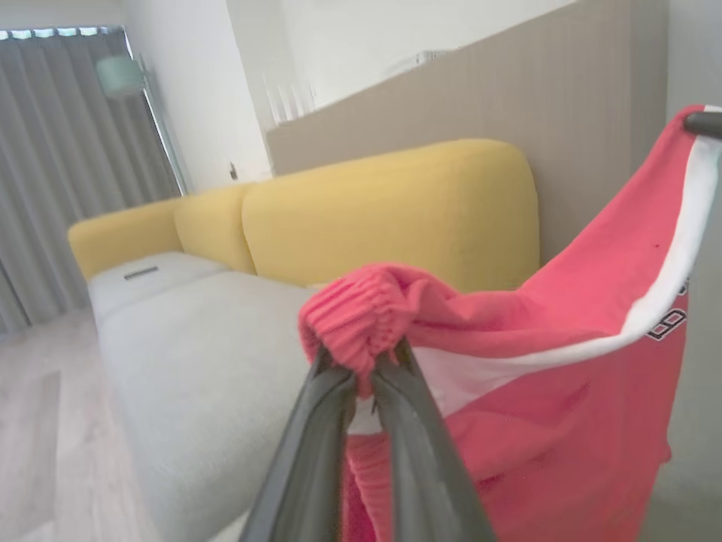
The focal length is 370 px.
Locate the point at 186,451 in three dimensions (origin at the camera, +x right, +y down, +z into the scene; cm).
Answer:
(-26.0, 26.9, 53.0)

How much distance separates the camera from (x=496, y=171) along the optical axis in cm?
74.9

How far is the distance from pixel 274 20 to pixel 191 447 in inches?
76.49

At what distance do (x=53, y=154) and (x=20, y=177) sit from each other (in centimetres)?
28.4

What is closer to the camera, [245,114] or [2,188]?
[245,114]

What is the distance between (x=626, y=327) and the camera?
0.14 m

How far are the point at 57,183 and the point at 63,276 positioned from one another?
0.74 metres

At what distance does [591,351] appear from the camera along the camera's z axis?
133 millimetres

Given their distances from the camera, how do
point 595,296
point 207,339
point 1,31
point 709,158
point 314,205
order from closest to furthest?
1. point 595,296
2. point 709,158
3. point 207,339
4. point 314,205
5. point 1,31

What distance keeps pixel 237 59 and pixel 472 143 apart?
4.739ft

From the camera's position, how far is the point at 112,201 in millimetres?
3091

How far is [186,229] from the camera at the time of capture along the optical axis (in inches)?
90.23

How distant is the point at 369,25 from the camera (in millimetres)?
1449

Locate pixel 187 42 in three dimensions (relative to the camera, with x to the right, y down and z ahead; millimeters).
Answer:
(-1001, -1322, 2139)

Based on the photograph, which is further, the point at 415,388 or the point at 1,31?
the point at 1,31

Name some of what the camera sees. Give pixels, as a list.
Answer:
- garment (556, 360)

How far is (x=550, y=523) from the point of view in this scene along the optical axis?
0.16 meters

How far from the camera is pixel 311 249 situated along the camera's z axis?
115.2cm
